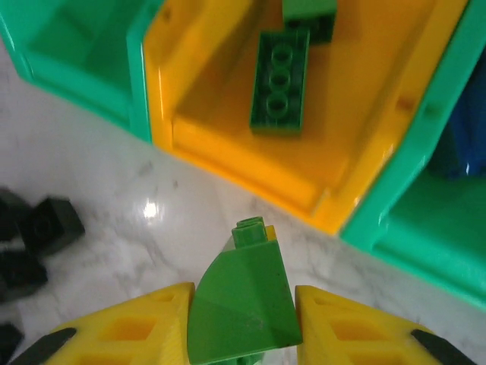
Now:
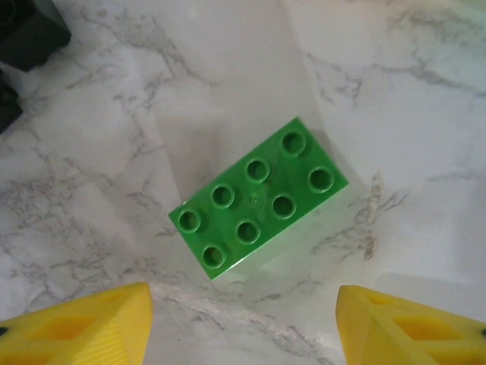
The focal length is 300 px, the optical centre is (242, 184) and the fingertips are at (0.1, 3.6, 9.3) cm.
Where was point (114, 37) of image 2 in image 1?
[114, 232]
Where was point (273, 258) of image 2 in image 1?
out of view
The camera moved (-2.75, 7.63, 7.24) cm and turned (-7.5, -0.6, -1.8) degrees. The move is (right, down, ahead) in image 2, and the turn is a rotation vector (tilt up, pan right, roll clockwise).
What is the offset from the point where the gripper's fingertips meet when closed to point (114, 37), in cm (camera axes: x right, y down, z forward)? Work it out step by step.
Same point in image 1: (114, 232)
Lens distortion: small
Corrected for the turn = (114, 232) rotated by (7.5, 0.6, 1.8) degrees = (118, 188)
Shift in y = 188 - 37 = 151 px
Pixels from centre = 188 - 184 = 4 px
Depth = (focal length * move down - pixels from centre * move ahead) / shift = (300 * 7.63 - 4 * 7.24) / 151 = (2289 - 28.96) / 151 = 2260.04 / 151 = 15.0 cm
Right of the camera ~ -6.5 cm
Down from the camera ~ -7.5 cm
Offset = (right, down, depth) - fingertips = (-6.5, -7.5, 15.0) - (0.1, 3.6, 9.3) = (-6.6, -11.1, 5.7) cm
Between the fingers? no
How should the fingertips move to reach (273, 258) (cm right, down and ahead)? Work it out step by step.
Same point in image 1: out of view, so can't triangulate
Depth ~ 12.9 cm
Right of the camera = (x - centre x) * depth / focal length = (273 - 242) * 12.9 / 300 = 1.3 cm
Down from the camera = (y - centre y) * depth / focal length = (258 - 184) * 12.9 / 300 = 3.2 cm
Offset = (right, down, depth) - fingertips = (1.3, 3.2, 12.9) - (0.1, 3.6, 9.3) = (1.2, -0.4, 3.6) cm
Between the fingers? no
